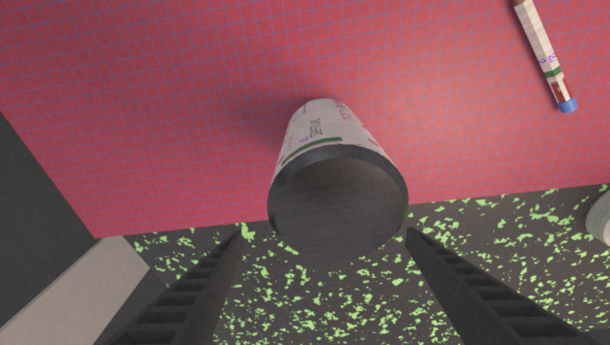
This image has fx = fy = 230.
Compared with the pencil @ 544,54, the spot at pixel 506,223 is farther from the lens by 0.085 m.
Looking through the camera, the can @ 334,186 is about 0.097 m away.
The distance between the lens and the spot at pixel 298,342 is 0.374 m.
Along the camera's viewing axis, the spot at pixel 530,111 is 0.200 m out.
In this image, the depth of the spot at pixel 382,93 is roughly 0.195 m.
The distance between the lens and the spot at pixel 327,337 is 0.366 m.
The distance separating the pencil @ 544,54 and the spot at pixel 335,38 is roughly 0.158 m.
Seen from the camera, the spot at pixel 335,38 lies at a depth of 0.177 m.
